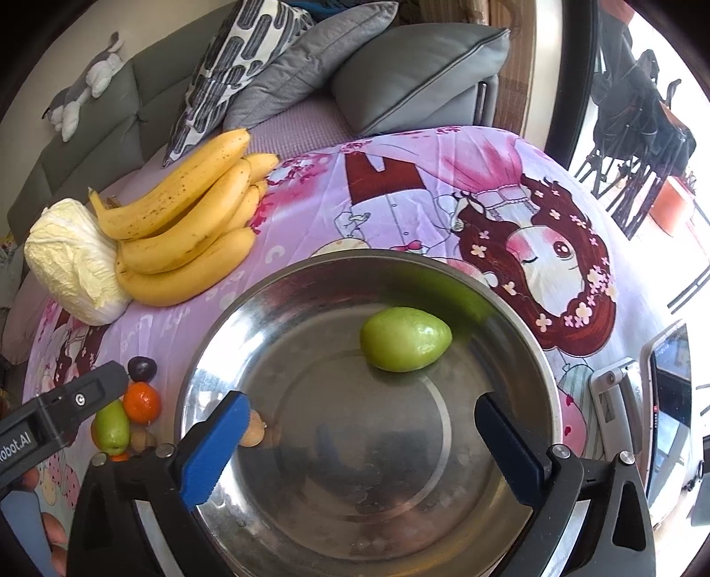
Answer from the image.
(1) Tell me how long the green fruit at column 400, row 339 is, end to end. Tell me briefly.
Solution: Looks like 5.5 cm.
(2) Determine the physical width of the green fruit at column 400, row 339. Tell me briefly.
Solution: I'd say 3.8 cm.
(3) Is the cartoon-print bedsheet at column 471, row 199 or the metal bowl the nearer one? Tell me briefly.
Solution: Pretty sure it's the metal bowl.
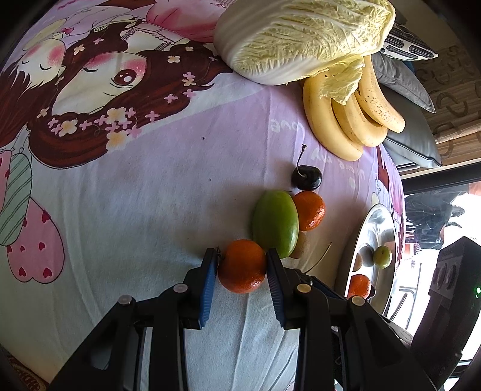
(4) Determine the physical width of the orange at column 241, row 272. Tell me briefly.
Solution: I'd say 3.0 cm.
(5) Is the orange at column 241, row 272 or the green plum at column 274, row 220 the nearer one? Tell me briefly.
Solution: Pretty sure it's the orange.
